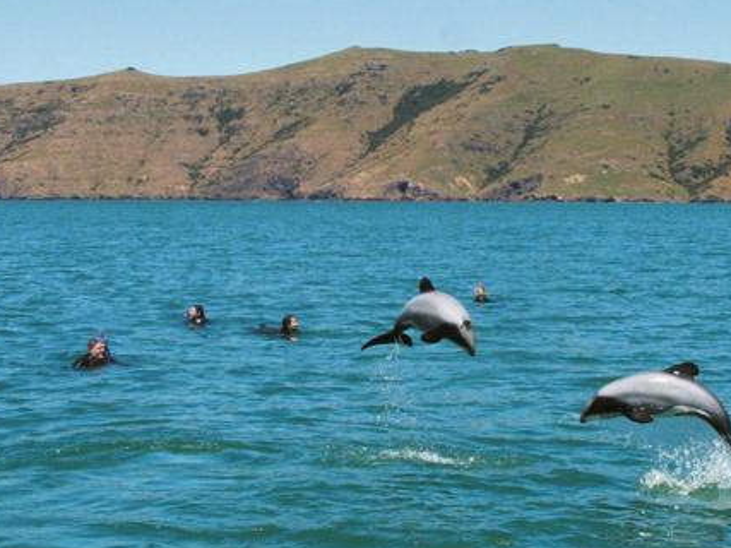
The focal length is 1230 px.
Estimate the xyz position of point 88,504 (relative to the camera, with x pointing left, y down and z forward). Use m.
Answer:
(4.32, 3.59, 18.97)

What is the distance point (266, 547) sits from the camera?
55.6 feet

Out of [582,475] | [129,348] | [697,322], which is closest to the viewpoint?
[582,475]

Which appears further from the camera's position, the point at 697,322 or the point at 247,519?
the point at 697,322

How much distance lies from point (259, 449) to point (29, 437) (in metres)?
4.61

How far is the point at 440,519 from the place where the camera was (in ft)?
60.3

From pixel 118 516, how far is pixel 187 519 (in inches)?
42.0

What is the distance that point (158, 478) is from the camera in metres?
20.7

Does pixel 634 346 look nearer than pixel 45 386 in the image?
No

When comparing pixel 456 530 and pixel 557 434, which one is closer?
pixel 456 530

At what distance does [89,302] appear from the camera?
54851 mm

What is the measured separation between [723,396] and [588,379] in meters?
3.98

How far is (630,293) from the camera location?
59.6 metres

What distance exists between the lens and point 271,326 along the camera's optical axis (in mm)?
46429

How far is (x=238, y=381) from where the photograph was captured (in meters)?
31.9

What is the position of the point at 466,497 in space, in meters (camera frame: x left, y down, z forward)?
(-1.62, 3.58, 19.77)

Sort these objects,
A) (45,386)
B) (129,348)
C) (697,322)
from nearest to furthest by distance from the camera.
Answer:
1. (45,386)
2. (129,348)
3. (697,322)

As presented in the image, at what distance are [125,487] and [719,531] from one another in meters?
9.31

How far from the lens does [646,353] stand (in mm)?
37640

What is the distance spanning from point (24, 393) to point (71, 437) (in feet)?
19.6

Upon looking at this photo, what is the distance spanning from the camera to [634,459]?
901 inches

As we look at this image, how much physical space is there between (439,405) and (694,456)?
24.2ft

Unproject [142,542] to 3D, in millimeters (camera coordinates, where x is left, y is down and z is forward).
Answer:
(3100, 3734, 16991)
